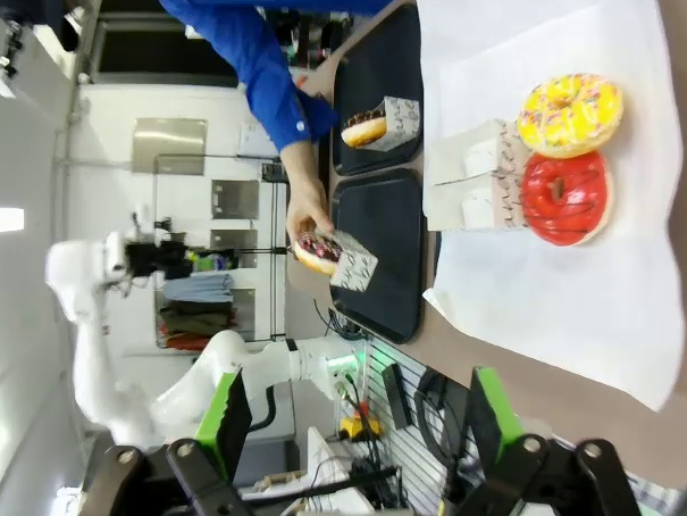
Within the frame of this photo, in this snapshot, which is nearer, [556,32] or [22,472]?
[556,32]

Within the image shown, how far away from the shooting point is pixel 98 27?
3.42 m

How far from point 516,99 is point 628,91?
0.13 m

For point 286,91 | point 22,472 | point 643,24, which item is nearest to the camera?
point 643,24

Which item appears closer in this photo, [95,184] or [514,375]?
[514,375]

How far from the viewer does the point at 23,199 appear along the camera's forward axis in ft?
8.86

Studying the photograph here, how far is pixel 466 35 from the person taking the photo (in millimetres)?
421

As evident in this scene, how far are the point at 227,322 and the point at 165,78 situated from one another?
2.73m

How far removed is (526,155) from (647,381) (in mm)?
225

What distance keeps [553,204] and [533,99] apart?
8.7 cm

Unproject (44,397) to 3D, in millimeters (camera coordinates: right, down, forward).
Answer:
(-2790, 1285, 2959)

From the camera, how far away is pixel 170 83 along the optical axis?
3.83 metres

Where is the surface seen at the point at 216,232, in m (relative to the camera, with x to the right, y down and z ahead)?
(-1.340, -0.271, 4.192)

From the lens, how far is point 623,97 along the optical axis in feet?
0.84

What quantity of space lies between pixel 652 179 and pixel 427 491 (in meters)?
0.81

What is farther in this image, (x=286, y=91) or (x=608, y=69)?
(x=286, y=91)

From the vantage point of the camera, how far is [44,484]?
2.60 meters

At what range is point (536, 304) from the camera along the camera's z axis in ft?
1.16

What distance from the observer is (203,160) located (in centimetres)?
404.1

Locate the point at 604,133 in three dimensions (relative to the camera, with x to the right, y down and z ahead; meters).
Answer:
(0.184, -0.089, 0.241)

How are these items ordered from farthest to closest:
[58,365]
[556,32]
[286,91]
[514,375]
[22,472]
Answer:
[58,365]
[22,472]
[286,91]
[514,375]
[556,32]

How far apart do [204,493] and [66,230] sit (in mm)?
4544

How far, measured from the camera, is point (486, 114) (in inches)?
15.83
